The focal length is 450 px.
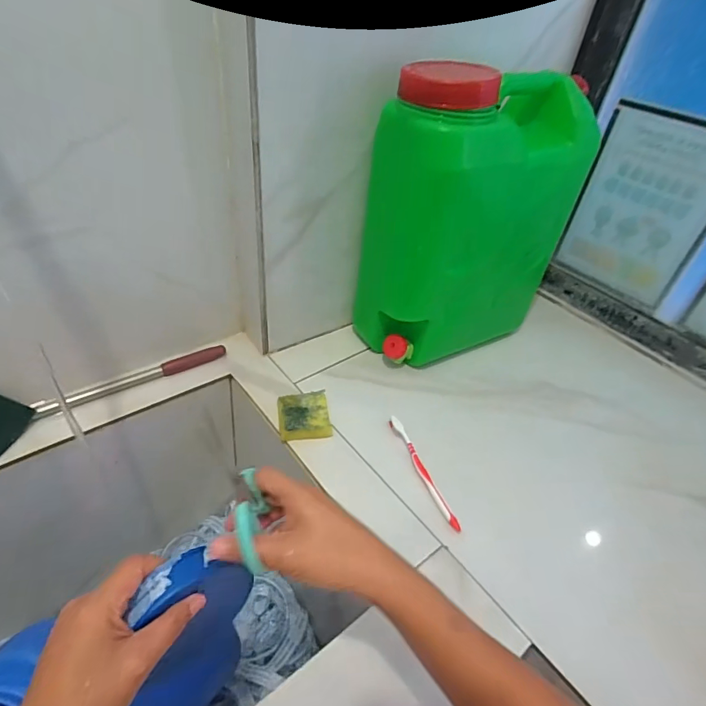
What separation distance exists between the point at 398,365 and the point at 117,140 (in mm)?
506

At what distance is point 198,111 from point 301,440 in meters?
0.445

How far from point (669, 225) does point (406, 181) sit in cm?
50.6

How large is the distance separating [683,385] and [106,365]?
97.9 cm

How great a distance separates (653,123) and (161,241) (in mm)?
795

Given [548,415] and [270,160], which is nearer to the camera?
[270,160]

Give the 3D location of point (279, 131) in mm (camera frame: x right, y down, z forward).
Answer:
(-95, -286, 580)

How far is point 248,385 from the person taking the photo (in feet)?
2.257

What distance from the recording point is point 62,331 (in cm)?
59.5

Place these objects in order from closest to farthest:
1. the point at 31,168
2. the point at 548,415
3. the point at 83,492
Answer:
1. the point at 31,168
2. the point at 83,492
3. the point at 548,415

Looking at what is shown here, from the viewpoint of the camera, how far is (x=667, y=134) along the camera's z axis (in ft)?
2.387

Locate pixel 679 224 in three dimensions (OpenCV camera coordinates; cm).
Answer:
(54.9, -21.7, 75.5)

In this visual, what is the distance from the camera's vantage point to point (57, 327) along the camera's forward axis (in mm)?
585

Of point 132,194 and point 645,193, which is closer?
point 132,194

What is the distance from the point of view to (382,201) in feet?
2.020

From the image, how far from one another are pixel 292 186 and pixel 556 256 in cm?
59.9

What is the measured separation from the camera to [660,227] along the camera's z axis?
77.7cm

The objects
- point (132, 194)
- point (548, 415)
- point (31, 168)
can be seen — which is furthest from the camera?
point (548, 415)

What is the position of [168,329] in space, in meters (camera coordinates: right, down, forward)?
(-0.284, -0.037, 0.692)

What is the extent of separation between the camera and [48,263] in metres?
0.542

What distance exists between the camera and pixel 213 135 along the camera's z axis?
23.05 inches

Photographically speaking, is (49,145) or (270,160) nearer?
(49,145)

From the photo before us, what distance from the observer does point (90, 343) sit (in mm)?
633
